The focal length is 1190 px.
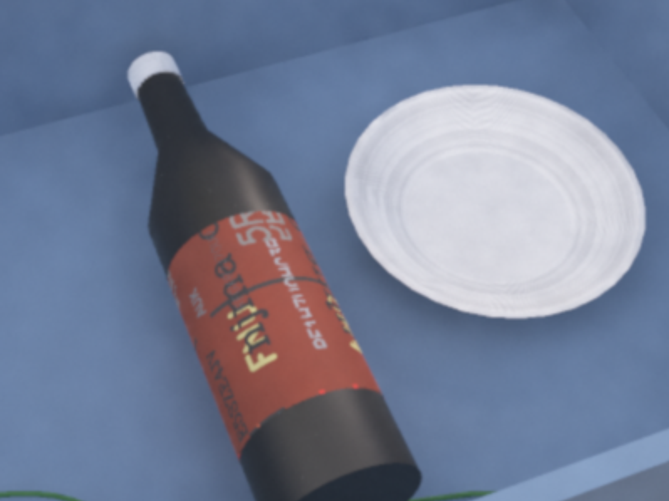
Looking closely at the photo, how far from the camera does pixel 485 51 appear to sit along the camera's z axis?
0.800 m

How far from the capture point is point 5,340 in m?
0.646

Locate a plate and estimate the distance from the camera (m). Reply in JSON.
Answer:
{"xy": [495, 201], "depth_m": 0.719}

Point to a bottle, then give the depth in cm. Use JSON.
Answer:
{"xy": [269, 332], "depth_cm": 56.9}

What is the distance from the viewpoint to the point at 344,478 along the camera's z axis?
1.745 feet

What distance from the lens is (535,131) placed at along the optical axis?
741 mm
